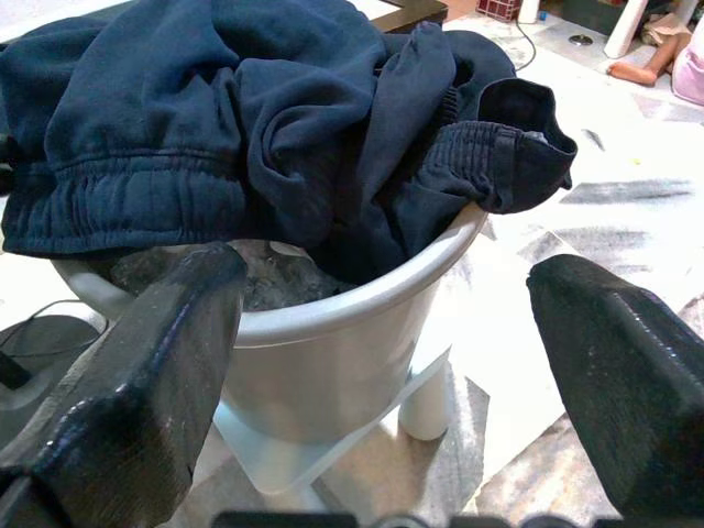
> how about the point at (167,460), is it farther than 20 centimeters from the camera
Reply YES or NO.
NO
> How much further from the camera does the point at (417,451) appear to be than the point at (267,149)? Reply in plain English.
The point at (417,451) is farther by 54.2 centimeters.
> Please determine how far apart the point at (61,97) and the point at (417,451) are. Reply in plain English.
Best guess: 72.4 centimeters.
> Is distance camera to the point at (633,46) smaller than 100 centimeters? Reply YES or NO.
NO
